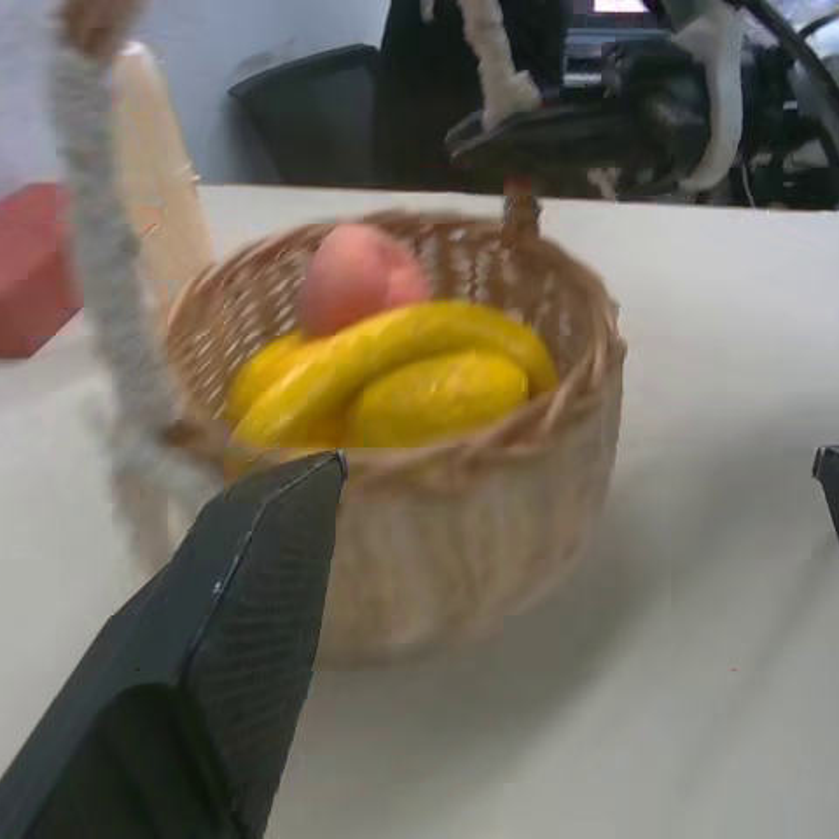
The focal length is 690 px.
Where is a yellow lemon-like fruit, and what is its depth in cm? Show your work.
Position in the image: (434, 395)
Edge pixels: (345, 425), (525, 374)
Size in pixels = √((525 - 345)² + (425 - 374)²) = 187 px
True size ≈ 7.5 cm
Depth = focal length · true size / size in pixels = 690 · 7.5 / 187 = 27.7 cm
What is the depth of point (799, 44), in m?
0.243
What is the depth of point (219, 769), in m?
0.060
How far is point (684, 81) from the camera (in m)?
0.257
